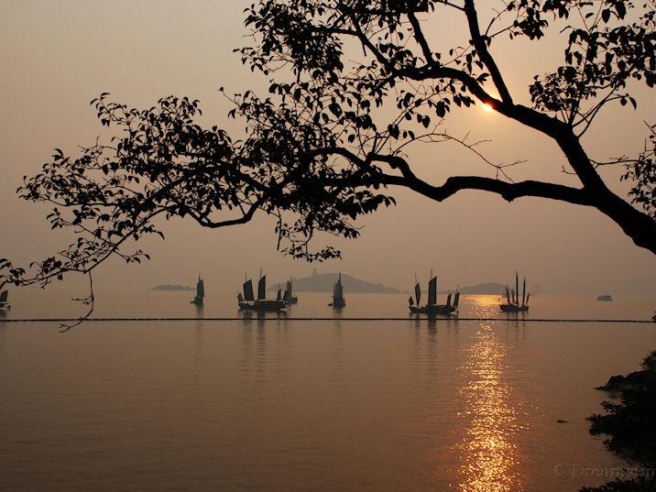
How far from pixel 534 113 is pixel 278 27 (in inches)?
172

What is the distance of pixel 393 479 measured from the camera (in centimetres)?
2024

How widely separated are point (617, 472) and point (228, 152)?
14915 mm

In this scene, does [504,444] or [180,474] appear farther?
[504,444]

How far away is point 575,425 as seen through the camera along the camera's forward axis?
28.4 meters

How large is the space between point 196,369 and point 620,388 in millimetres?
26277

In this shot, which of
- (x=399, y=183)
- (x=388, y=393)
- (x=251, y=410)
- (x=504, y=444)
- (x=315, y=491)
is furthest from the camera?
(x=388, y=393)

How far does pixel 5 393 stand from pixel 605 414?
28.3 metres

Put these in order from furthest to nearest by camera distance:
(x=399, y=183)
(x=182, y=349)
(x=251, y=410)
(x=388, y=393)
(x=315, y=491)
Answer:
(x=182, y=349), (x=388, y=393), (x=251, y=410), (x=315, y=491), (x=399, y=183)

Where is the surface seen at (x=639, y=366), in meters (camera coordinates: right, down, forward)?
(24.02, 9.31, 55.54)

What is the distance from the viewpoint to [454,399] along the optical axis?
36.3m

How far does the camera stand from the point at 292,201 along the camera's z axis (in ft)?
34.9

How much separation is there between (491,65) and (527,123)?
3.20 ft

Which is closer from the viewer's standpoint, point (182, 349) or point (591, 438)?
point (591, 438)

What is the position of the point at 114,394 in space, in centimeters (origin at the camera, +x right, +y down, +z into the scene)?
(-1078, 748, 3584)

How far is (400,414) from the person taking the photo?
3116 centimetres

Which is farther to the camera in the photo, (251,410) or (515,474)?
(251,410)

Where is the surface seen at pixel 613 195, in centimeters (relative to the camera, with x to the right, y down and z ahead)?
(368, -65, 930)

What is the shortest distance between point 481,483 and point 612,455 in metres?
5.03

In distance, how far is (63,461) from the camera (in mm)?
21531

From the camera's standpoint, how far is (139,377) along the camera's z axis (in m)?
43.5

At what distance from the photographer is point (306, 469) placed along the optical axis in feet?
69.5

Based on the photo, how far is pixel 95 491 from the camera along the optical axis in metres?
18.4
